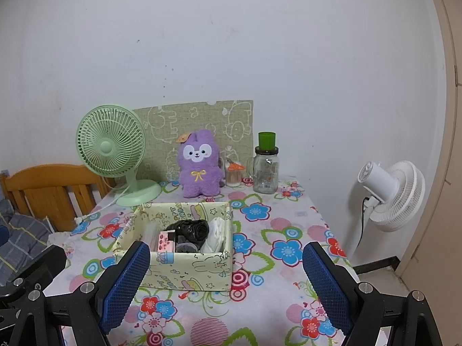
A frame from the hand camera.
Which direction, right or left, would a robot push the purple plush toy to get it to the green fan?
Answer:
left
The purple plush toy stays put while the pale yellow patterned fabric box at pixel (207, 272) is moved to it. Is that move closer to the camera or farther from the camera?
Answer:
farther
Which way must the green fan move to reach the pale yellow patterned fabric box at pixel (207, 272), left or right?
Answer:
right
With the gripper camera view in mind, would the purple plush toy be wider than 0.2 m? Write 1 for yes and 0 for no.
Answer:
0
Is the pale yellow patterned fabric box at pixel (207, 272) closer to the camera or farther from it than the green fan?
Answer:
closer
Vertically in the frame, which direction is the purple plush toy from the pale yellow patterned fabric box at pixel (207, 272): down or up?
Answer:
up
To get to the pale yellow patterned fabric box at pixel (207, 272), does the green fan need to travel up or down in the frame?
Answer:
down
